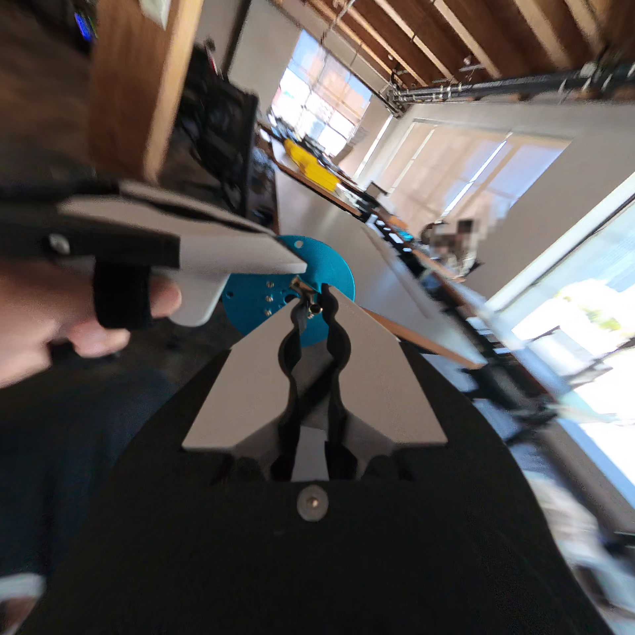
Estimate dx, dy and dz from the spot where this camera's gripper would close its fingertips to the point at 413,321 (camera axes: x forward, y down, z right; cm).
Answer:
(65.3, 2.6, 29.2)

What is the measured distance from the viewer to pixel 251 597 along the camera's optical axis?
4.0 centimetres

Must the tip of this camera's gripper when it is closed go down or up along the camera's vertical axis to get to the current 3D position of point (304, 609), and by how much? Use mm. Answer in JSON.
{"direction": "down", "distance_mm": 56}

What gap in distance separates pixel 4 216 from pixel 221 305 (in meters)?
1.505

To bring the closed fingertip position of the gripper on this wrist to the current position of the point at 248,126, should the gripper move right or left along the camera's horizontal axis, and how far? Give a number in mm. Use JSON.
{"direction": "left", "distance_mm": 203}

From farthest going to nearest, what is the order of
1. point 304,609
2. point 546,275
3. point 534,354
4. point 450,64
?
point 450,64
point 546,275
point 534,354
point 304,609

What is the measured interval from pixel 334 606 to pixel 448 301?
213.9 centimetres

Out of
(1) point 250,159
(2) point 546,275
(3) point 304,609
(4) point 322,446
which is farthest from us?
(2) point 546,275

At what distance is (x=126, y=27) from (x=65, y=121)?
1879mm

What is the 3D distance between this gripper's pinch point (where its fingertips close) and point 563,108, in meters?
5.660

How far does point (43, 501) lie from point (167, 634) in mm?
407

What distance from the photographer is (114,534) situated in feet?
0.162

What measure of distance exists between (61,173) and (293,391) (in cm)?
13.7

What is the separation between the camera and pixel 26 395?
0.342 metres

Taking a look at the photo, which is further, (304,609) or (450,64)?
(450,64)

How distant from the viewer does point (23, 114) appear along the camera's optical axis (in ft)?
6.557

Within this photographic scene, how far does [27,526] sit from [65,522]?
31 millimetres

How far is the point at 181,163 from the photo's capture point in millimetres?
3058

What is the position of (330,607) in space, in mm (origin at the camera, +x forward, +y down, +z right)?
(39, 42, 2)

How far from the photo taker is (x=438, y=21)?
4388 mm

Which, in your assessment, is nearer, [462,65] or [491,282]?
[491,282]

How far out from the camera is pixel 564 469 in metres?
2.544

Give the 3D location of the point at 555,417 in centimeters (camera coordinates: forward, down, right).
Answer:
(142.9, 53.5, 127.4)

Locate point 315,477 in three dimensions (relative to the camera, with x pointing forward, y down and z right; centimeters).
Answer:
(32.2, 19.3, -0.3)

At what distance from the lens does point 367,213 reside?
144.45 inches

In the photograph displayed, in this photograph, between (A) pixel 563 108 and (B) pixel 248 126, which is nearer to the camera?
(B) pixel 248 126

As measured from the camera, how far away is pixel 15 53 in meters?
2.822
